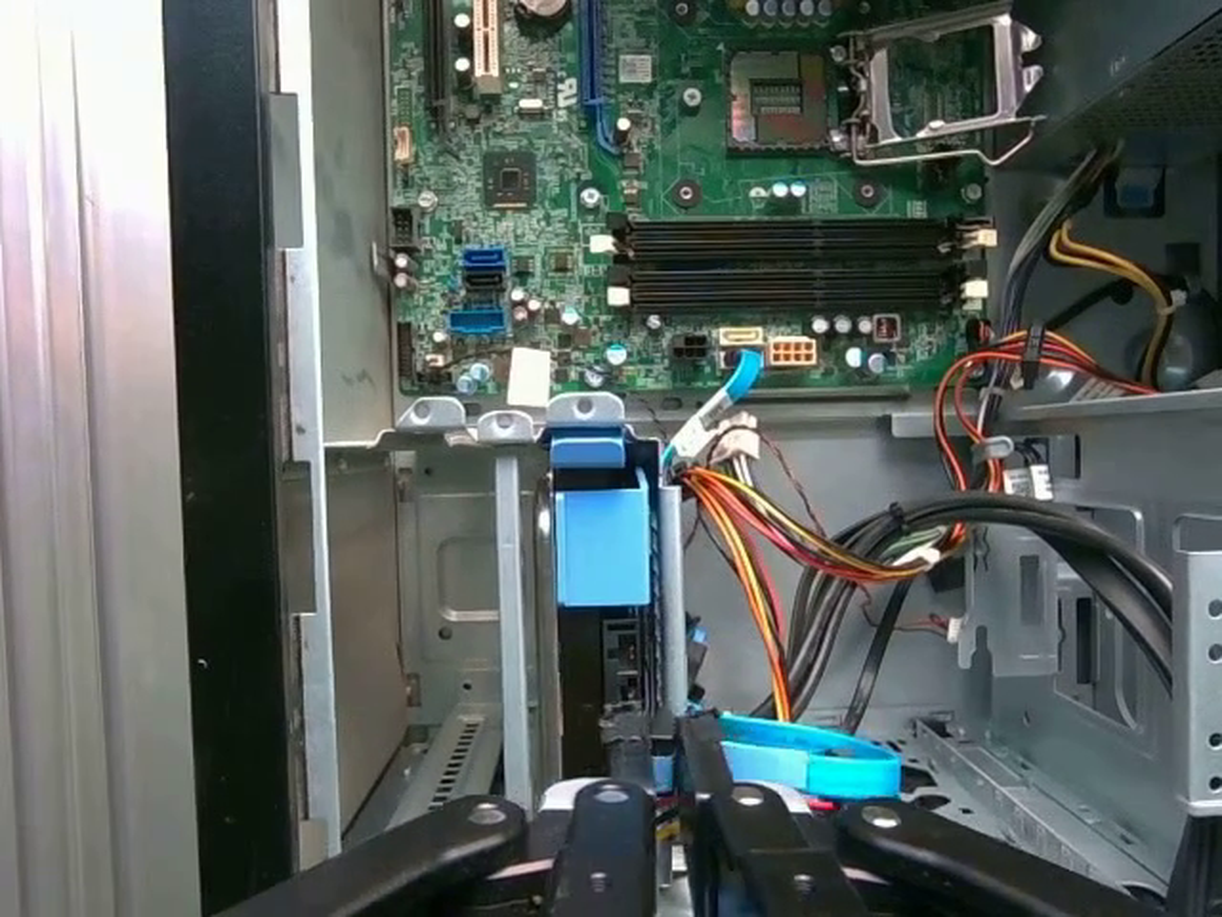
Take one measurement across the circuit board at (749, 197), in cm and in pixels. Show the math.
True span ~ 24.5 cm
Endpoints: (392, 197), (984, 197)
Span in the image = 984 - 392 = 592 px
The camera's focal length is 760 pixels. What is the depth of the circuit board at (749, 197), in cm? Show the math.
Distance = focal length * true span / span in the image = 760 * 24.5 / 592 = 31.5 cm
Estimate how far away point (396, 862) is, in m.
0.093
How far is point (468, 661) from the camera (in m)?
0.326
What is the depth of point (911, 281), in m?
0.308
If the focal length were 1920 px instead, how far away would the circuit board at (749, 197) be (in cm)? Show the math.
Distance = focal length * true span / span in the image = 1920 * 24.5 / 592 = 79.5 cm
